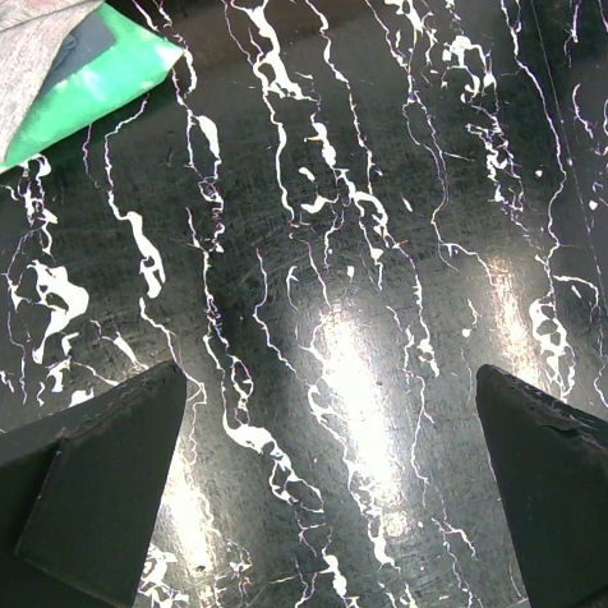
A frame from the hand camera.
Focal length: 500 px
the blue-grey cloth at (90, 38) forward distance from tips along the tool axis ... 19.6 centimeters
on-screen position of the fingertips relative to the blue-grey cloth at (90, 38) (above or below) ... Below
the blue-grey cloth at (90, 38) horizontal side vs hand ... Left
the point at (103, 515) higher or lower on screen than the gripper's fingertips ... Lower
